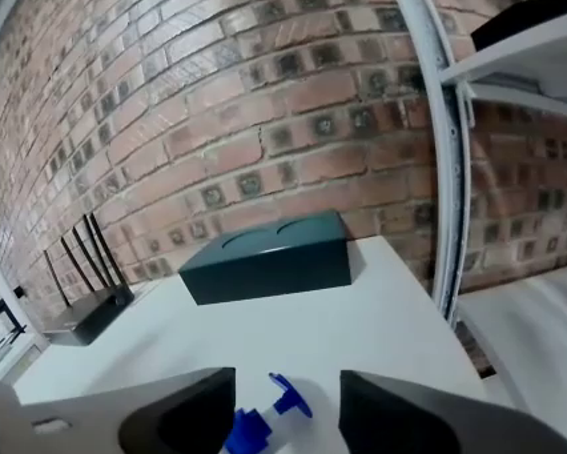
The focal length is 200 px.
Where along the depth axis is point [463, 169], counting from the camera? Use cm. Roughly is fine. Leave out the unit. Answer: 25
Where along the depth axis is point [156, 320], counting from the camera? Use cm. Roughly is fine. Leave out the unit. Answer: 28
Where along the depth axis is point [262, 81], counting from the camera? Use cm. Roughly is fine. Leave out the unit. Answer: 32
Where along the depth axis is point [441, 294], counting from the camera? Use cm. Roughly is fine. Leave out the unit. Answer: 31
